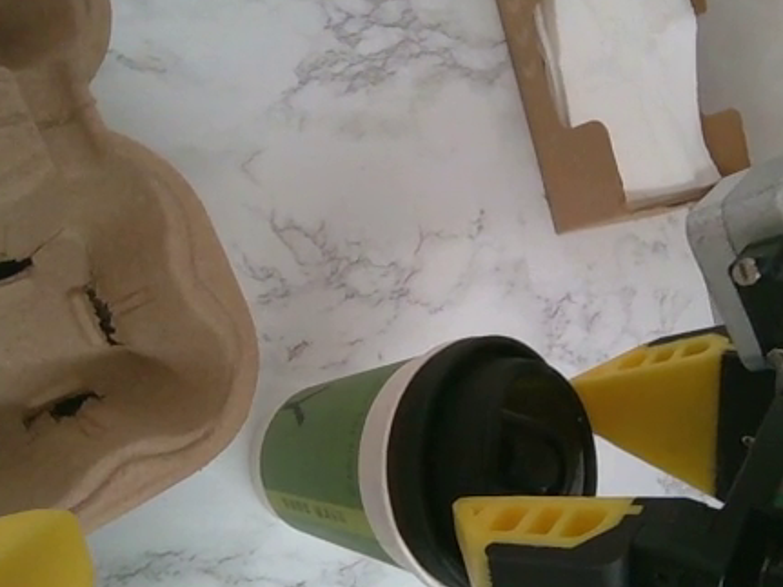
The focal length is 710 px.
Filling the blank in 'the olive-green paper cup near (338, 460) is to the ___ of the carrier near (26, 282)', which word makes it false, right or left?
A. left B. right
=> A
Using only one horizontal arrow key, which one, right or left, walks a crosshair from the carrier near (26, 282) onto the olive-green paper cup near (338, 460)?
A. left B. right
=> B
